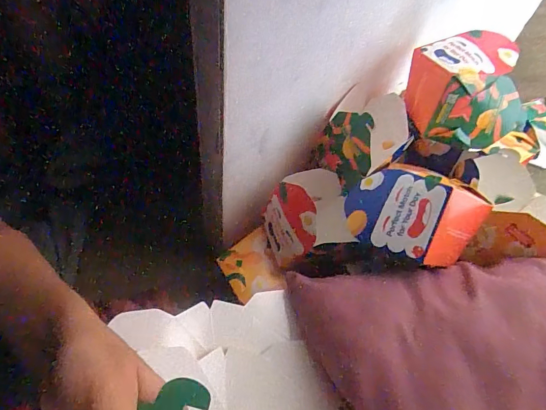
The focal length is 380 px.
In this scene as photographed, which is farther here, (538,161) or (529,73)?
(529,73)

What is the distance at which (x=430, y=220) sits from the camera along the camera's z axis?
414 millimetres

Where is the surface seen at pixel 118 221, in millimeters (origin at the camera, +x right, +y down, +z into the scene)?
(-209, 22, 503)

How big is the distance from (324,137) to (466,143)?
18.5cm

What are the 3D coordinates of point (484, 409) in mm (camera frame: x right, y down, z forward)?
(187, 181, 364)

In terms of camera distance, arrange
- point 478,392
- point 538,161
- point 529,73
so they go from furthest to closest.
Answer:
point 529,73, point 538,161, point 478,392

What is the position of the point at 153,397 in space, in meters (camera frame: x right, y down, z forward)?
(-0.060, 0.095, 0.192)

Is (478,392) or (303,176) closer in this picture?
(478,392)

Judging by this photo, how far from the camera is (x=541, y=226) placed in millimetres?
449

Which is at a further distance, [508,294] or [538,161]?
[538,161]

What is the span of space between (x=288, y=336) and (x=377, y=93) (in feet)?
1.222

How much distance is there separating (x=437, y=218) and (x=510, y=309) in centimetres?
10.5

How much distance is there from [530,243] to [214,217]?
385mm

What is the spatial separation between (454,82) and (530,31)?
1.014 metres

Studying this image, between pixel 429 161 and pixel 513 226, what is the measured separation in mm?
147

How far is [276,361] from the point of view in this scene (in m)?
0.432

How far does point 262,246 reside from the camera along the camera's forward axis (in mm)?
556

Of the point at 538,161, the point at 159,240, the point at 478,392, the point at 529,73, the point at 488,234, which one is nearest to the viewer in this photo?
the point at 478,392

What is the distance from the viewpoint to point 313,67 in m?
0.434

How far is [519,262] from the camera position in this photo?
45.1cm

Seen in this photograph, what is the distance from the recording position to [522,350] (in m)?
0.374

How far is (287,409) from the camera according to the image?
41.6cm

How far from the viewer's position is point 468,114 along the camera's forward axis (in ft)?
1.621
